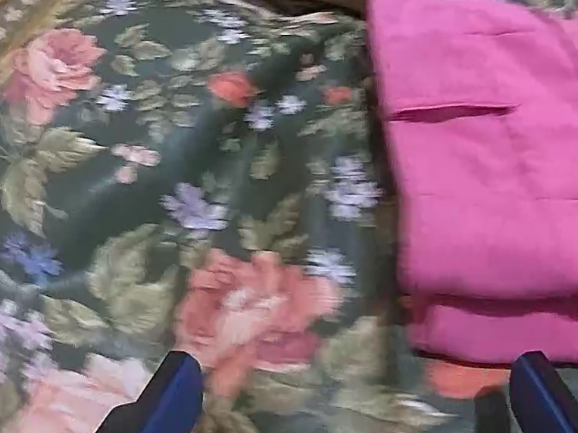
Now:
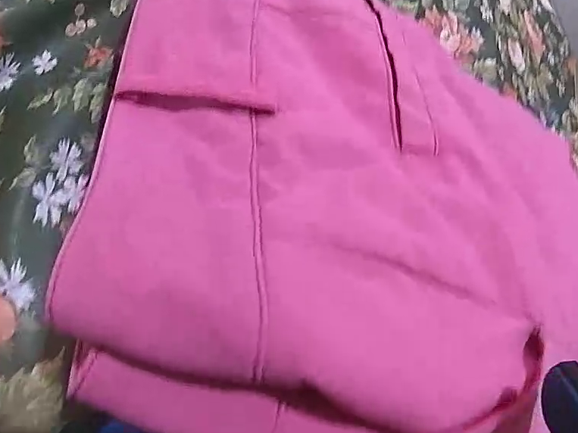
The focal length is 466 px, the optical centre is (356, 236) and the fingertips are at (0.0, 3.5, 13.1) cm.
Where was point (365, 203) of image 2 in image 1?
out of view
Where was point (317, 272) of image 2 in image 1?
out of view
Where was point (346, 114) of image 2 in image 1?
[561, 104]
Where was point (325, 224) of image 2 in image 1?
[576, 184]
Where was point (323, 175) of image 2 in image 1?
[563, 150]
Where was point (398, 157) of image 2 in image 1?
out of view
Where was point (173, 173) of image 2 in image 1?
[455, 165]
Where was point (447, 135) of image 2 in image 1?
out of view
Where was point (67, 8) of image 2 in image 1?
[296, 58]
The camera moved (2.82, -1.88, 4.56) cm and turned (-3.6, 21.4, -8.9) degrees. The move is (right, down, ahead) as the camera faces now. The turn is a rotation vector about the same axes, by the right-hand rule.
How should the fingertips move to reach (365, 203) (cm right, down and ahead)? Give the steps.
Match in image 1: out of view, so can't triangulate
Estimated depth ≈ 13.1 cm
Right of the camera = (x − centre x) × depth / focal length = (365 − 356) × 13.1 / 466 = 0.3 cm
Down from the camera = (y − centre y) × depth / focal length = (203 − 236) × 13.1 / 466 = -0.9 cm
Offset = (right, down, depth) − fingertips = (0.3, -0.9, 13.1) − (0.0, 3.5, 13.1) = (0.3, -4.4, 0.0) cm
If I closed now, would that point be between the fingertips? no
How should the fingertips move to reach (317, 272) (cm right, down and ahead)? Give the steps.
Match in image 1: out of view, so can't triangulate
Estimated depth ≈ 11.4 cm
Right of the camera = (x − centre x) × depth / focal length = (317 − 356) × 11.4 / 466 = -1.0 cm
Down from the camera = (y − centre y) × depth / focal length = (272 − 236) × 11.4 / 466 = 0.9 cm
Offset = (right, down, depth) − fingertips = (-1.0, 0.9, 11.4) − (0.0, 3.5, 13.1) = (-1.0, -2.6, -1.7) cm
If I closed now, would that point be between the fingertips? no
